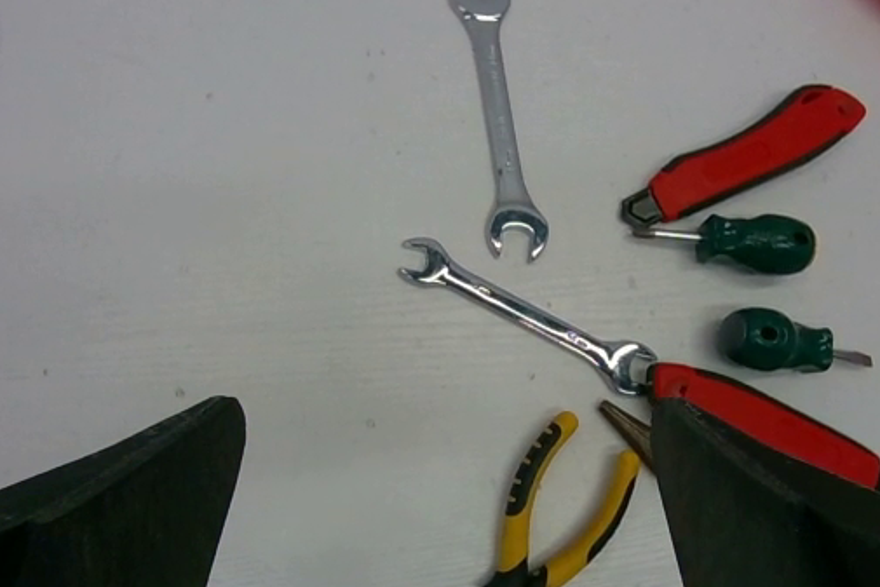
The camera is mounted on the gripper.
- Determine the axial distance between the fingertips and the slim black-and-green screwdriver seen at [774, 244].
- Roughly 0.180 m.
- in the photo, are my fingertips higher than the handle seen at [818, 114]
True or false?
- False.
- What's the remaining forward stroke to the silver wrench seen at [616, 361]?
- Roughly 0.134 m.
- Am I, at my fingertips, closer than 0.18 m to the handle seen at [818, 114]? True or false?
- False.
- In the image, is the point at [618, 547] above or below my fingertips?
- Below.
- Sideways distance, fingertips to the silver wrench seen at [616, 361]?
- Right 0.082 m.
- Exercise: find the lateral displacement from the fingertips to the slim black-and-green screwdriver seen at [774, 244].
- Right 0.165 m.
